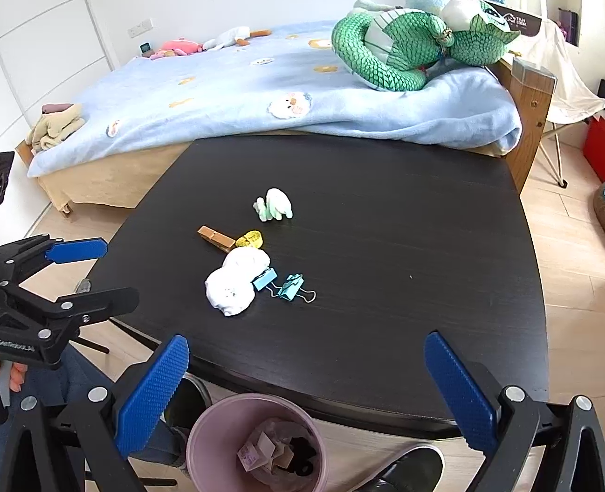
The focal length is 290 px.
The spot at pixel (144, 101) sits 32.6 in from the camera.
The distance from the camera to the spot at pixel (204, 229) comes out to 13.6 in.
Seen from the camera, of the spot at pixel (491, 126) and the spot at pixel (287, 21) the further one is the spot at pixel (287, 21).
